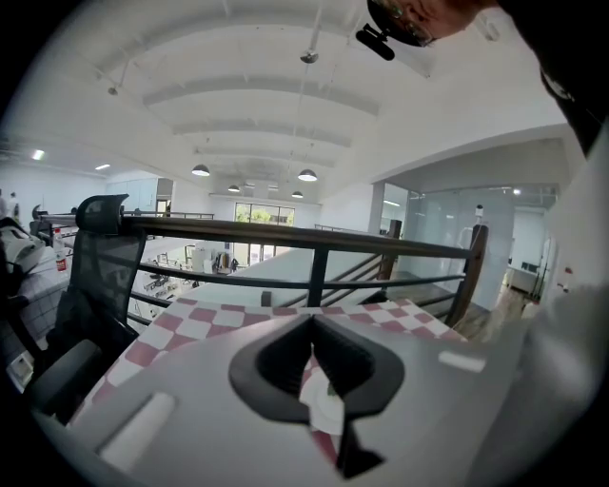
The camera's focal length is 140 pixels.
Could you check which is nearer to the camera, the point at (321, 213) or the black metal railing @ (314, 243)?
black metal railing @ (314, 243)
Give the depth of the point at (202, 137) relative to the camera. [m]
3.8
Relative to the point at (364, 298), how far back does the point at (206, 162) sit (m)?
2.3
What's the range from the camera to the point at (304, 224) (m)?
6.3
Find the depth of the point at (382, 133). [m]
2.8
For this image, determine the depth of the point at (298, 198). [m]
6.4
